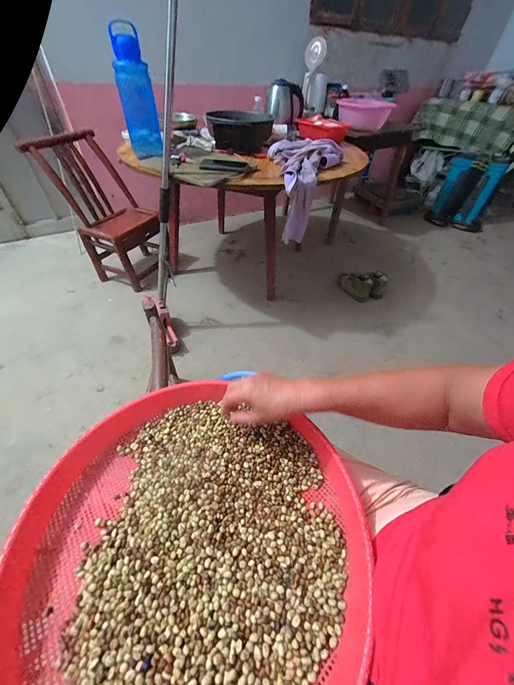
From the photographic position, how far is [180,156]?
3.049 feet

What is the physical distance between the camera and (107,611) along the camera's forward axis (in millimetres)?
323

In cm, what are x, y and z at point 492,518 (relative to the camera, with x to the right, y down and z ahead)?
(18.0, 13.4, 20.0)

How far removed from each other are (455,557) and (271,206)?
1.239 m

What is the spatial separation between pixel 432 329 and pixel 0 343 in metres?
2.240

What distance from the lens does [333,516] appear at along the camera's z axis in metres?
0.408

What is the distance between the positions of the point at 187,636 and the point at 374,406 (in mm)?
366

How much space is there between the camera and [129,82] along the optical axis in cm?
84.1

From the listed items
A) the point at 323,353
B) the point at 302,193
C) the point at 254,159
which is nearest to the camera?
the point at 302,193

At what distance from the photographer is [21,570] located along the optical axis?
13.02 inches

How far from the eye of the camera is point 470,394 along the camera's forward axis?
0.330m

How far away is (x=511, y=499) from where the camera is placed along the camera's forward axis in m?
0.199

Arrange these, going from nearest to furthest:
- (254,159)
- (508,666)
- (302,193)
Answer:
(508,666)
(302,193)
(254,159)

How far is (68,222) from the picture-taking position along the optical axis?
1815mm

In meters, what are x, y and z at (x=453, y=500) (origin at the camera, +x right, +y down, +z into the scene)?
(0.181, 0.146, 0.241)

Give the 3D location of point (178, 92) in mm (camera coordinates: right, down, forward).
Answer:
(-417, -1327, 1404)

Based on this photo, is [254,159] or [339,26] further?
[339,26]

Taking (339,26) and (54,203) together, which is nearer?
(339,26)

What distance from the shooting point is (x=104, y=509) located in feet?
1.364

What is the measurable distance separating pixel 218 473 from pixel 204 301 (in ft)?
3.273

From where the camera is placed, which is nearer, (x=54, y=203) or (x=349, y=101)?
(x=349, y=101)

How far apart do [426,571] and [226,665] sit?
252 millimetres

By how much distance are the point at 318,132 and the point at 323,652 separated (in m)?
1.668
